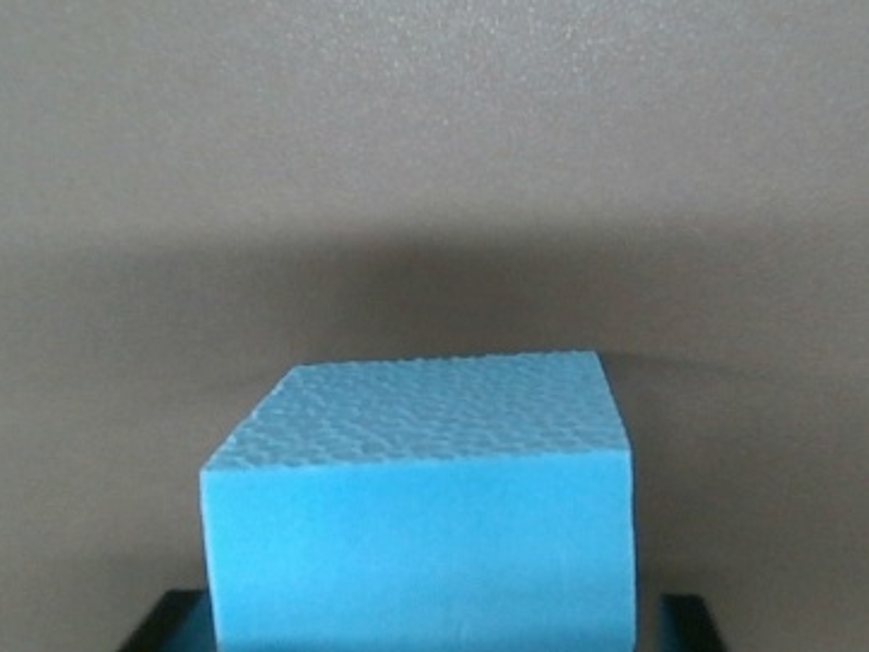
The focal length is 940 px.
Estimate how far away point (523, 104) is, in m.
0.170
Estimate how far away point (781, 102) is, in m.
0.169
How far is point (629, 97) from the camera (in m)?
0.170
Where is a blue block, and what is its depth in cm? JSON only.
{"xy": [420, 518], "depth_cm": 12.5}
